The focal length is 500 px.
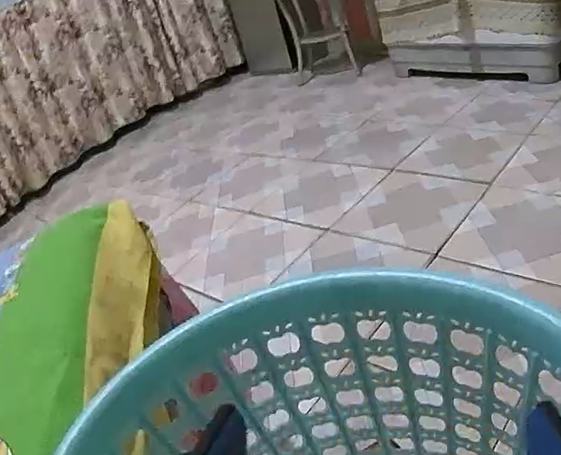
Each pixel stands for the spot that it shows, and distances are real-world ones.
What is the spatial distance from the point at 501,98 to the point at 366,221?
0.813 metres

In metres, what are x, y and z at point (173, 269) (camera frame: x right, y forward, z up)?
(-0.288, 1.312, -0.105)

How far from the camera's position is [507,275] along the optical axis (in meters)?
0.881

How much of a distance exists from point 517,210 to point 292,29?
6.009 feet

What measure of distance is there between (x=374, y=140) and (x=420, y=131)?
0.151m

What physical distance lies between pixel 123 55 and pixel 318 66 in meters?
1.063

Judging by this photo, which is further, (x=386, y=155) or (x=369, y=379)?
(x=386, y=155)

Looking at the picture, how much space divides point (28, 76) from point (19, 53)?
0.419 feet

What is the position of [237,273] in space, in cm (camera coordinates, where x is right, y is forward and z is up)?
(-10.3, 118.8, -10.8)

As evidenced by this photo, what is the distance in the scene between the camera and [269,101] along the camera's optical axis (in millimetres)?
2309

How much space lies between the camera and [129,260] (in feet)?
1.457

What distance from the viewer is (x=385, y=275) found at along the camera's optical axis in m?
0.220

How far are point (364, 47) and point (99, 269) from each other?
2.310m

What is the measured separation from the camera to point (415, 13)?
5.907 ft

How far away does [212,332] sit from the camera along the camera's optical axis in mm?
236

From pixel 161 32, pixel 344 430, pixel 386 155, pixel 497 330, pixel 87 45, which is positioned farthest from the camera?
pixel 161 32

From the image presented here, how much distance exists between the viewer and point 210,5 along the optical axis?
9.029 ft

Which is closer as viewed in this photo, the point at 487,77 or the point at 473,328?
the point at 473,328

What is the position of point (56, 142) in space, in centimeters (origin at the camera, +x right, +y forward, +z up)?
(-118.1, 241.2, 45.6)

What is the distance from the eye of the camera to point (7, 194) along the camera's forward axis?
7.409ft

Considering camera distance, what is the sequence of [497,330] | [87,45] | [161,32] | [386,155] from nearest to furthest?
[497,330] < [386,155] < [87,45] < [161,32]

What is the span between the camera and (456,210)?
1.112 m
